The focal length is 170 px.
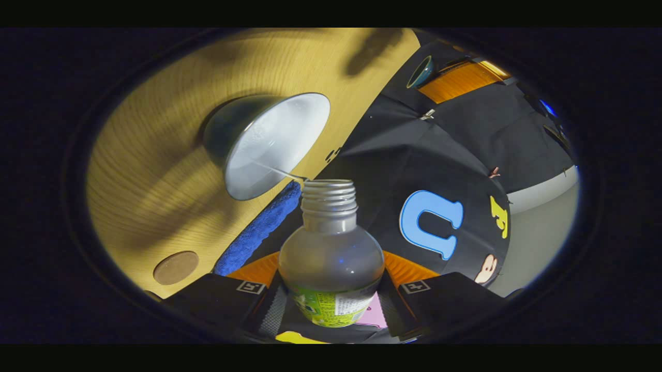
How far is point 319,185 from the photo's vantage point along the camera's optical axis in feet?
0.295

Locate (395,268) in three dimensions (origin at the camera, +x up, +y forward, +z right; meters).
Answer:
(-0.052, 0.102, 0.048)

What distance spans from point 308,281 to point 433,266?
0.639m

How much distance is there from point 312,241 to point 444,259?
0.680 metres

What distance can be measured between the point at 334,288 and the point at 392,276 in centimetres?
3.8

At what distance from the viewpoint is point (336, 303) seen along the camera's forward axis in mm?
86

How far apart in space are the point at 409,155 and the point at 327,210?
710 millimetres

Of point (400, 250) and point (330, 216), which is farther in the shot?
point (400, 250)

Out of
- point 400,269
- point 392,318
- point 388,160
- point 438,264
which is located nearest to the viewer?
point 392,318

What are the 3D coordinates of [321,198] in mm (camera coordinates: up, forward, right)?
(3, 89, -2)

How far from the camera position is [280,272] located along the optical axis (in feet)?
0.325

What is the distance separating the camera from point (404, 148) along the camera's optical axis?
0.660 metres

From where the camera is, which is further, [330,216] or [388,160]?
[388,160]

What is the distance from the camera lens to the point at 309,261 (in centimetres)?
8.7

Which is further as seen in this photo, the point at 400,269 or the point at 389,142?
the point at 389,142

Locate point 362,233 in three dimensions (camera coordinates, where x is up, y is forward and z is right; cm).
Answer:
(-2.2, 10.2, 2.2)

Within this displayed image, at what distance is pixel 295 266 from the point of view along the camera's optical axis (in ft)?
0.294

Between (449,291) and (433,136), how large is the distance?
32.05 inches

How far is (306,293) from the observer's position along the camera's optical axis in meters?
0.086

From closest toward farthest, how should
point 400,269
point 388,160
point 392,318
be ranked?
point 392,318 → point 400,269 → point 388,160

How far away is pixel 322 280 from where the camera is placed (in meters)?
0.083

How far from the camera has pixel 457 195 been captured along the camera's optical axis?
587mm

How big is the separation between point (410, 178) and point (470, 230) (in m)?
0.402
